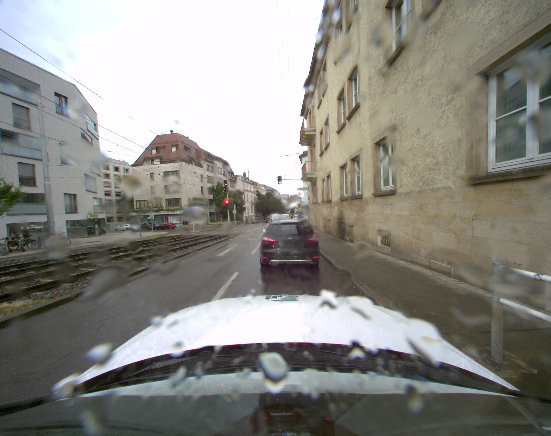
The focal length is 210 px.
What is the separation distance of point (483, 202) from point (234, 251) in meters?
8.47

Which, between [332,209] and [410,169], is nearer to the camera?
[410,169]

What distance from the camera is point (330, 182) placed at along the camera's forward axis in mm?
14705

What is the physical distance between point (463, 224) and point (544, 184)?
1.35 m

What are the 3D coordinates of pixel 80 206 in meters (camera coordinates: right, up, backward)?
(-24.79, 1.26, -25.66)

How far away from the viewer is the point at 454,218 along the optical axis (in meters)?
4.12

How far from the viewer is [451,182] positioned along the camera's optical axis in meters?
4.17

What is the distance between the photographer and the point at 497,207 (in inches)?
129

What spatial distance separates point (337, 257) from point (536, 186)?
15.7ft

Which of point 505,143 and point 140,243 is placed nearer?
point 505,143

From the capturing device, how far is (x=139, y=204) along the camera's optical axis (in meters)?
49.8

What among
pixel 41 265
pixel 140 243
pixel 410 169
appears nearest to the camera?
pixel 410 169

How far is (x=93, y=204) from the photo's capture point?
29.0 m

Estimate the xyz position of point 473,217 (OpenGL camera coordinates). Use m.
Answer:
(3.49, 0.00, -3.70)

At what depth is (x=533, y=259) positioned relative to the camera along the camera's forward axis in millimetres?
2862

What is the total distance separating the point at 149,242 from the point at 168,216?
3603 cm

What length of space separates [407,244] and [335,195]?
291 inches

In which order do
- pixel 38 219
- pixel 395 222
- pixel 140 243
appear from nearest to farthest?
pixel 395 222 → pixel 140 243 → pixel 38 219

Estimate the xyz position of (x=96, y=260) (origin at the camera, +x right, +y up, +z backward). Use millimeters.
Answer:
(-7295, -1704, -8234)

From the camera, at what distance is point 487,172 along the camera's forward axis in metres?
3.65

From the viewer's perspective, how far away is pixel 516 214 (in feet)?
9.93

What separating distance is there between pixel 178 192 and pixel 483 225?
170ft
